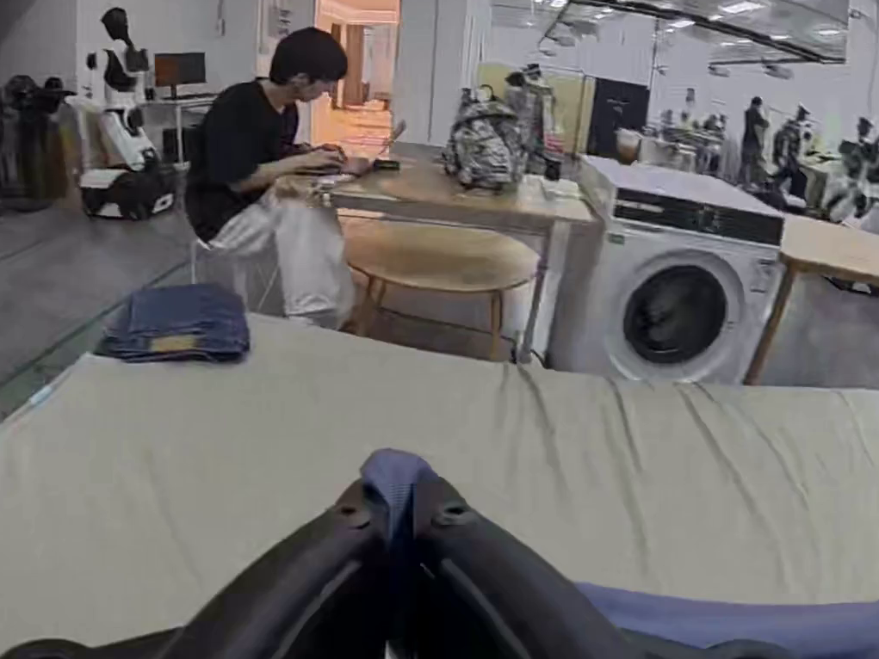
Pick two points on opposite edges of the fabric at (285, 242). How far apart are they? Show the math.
True size ≈ 46.6 cm
Edge pixels: (245, 209), (354, 300)
Size in pixels = √((354 - 245)² + (300 - 209)²) = 142 px
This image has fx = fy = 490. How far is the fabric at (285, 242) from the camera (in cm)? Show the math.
Distance = focal length × true size / size in pixels = 490 × 46.6 / 142 = 160.8 cm
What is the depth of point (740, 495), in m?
0.558
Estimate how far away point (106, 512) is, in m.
0.482
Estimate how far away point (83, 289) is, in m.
2.318
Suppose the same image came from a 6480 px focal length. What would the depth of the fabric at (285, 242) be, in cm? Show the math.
Distance = focal length × true size / size in pixels = 6480 × 46.6 / 142 = 2126.5 cm
